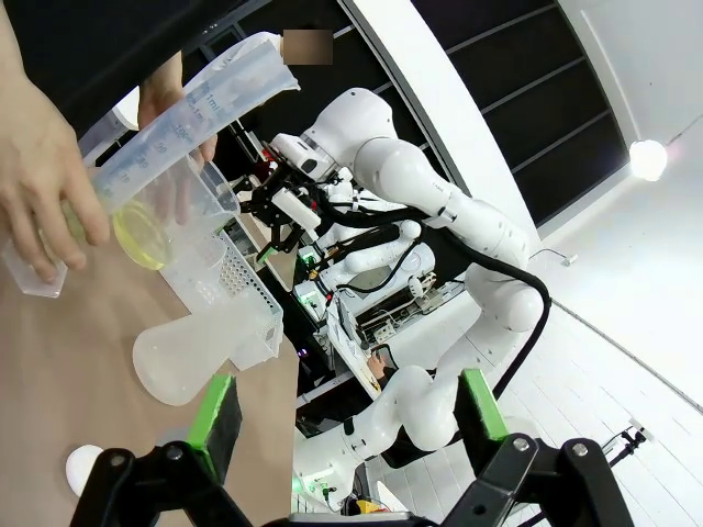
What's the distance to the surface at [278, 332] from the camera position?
roughly 742 millimeters
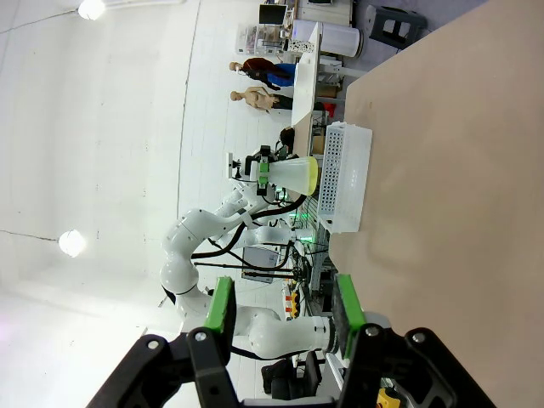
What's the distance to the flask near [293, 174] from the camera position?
roughly 798 millimeters
